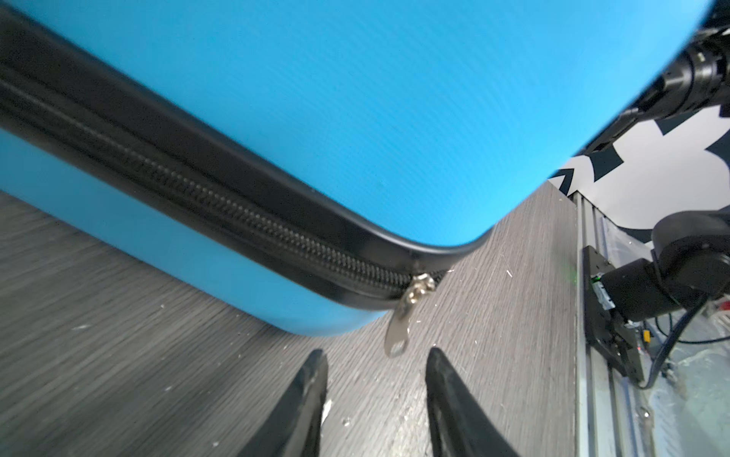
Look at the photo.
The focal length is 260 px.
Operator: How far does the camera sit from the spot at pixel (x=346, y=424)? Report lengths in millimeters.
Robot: Somewhere near 149 mm.
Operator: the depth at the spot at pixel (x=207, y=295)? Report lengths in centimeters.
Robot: Around 15.2 cm.
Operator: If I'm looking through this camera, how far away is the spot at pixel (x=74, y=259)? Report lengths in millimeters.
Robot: Maybe 134 mm.
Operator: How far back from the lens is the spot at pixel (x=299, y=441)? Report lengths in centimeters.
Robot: The depth is 6.5 cm.
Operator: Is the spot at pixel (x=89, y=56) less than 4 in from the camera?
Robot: yes
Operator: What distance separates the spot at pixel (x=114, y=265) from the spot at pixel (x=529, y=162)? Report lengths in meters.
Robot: 0.201 m
